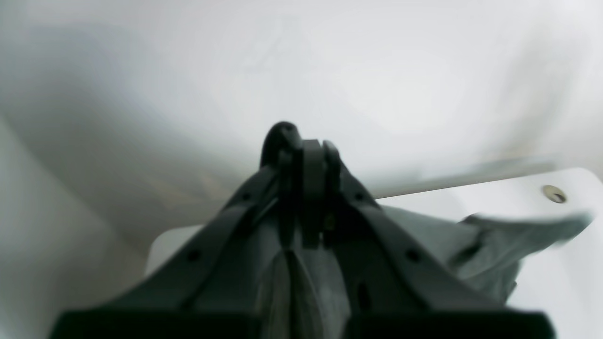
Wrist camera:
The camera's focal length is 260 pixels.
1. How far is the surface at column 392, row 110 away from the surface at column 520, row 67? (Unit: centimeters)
28.9cm
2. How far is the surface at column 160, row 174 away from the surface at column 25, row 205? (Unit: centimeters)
23.2cm
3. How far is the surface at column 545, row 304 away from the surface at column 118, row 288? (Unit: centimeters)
99.6cm
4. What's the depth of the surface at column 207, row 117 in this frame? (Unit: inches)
20.1in
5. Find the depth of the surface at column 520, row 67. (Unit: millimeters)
550mm
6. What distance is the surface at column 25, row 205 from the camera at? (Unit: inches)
18.4in
